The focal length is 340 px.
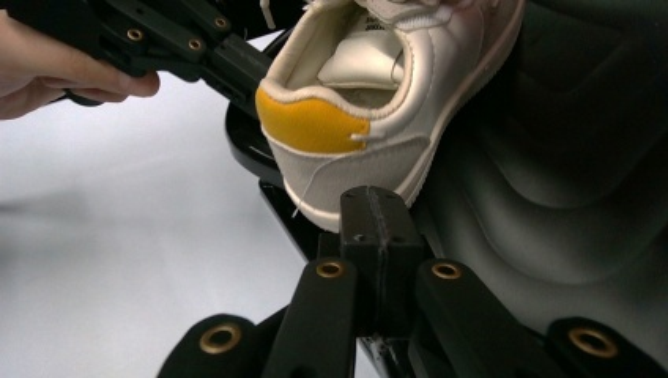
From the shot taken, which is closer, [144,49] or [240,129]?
[144,49]

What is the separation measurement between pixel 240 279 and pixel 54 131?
30.5 cm

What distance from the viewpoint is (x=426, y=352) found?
69 millimetres

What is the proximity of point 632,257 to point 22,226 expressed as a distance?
0.42 metres

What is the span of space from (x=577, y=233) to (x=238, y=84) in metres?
0.15

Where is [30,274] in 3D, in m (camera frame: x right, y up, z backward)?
(-0.239, -0.068, -0.268)

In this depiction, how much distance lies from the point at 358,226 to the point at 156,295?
23.1 cm

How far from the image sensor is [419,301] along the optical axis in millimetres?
68

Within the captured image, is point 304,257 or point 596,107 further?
point 304,257

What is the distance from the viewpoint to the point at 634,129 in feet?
0.44

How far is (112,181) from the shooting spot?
1.088 feet

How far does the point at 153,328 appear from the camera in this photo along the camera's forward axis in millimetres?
239

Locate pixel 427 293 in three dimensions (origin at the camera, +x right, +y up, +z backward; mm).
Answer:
(18, -20, -65)

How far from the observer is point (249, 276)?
0.857 feet

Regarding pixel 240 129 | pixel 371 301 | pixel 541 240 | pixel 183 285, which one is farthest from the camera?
pixel 183 285

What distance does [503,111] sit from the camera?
16.4 cm

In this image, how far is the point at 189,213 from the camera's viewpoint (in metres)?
0.30

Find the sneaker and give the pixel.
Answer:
(378, 103)
